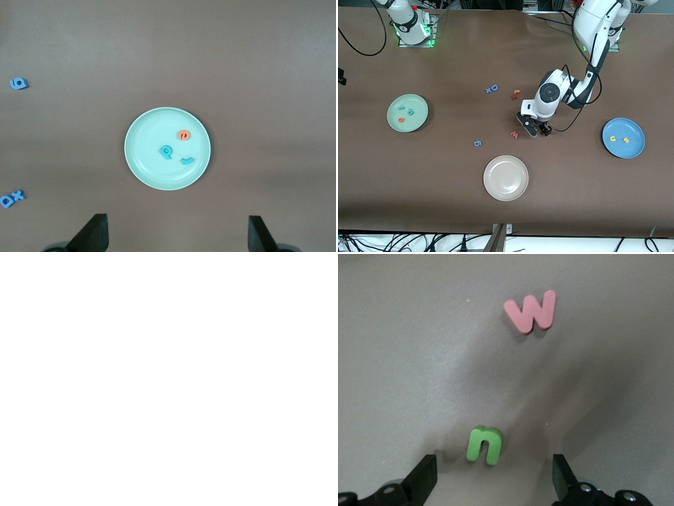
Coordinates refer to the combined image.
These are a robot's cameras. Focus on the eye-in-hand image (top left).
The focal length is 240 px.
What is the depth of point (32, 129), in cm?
56.9
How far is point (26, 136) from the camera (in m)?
0.573
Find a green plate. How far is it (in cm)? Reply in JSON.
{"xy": [145, 163], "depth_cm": 57.7}
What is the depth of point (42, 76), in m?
0.544
